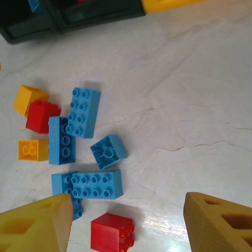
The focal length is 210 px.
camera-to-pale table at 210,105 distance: 0.208 meters
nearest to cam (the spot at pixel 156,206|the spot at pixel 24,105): the spot at pixel 156,206
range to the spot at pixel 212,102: 0.207 meters
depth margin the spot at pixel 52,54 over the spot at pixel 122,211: 0.070 meters
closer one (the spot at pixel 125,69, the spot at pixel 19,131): the spot at pixel 125,69
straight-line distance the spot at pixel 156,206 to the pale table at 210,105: 0.124 meters
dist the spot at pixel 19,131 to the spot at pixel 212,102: 0.313 meters
